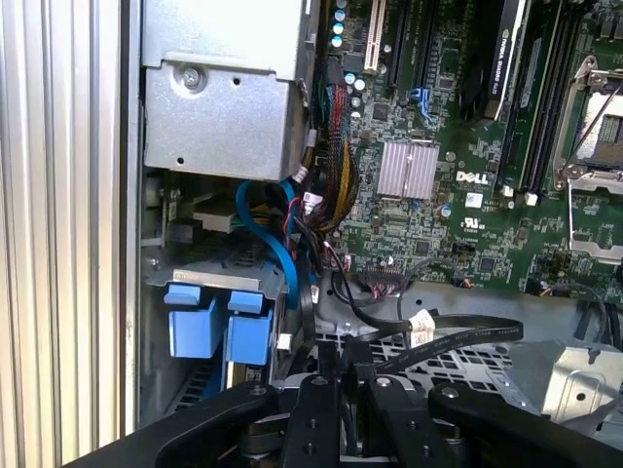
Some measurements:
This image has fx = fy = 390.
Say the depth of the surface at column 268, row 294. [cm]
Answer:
19.6 cm
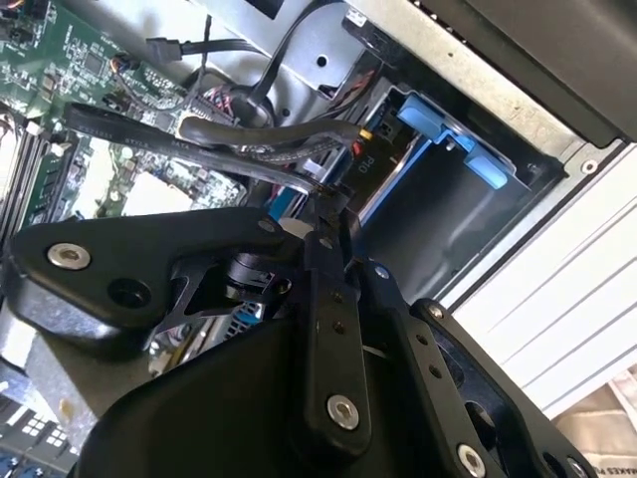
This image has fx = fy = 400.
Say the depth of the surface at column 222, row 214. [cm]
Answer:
10.4 cm
